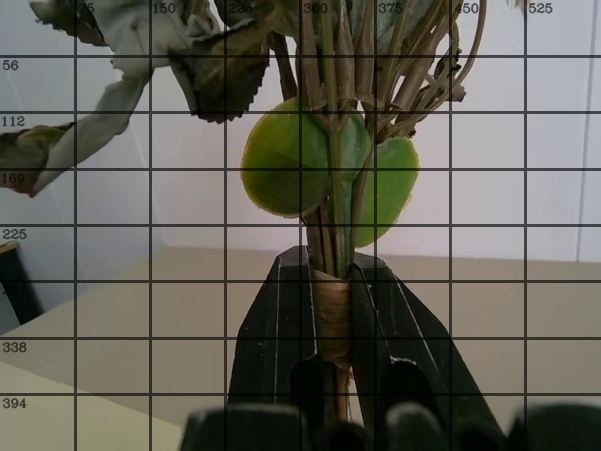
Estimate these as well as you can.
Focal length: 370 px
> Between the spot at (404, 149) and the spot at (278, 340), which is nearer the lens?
the spot at (278, 340)
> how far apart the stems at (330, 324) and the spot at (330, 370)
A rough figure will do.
~1 centimeter
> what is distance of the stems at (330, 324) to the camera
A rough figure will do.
~8 centimeters
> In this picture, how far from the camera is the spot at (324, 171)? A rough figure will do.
~8 centimeters
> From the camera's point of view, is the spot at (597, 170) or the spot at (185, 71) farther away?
the spot at (597, 170)
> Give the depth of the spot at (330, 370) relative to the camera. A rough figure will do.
~8 centimeters
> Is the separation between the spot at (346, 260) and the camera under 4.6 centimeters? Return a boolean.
false
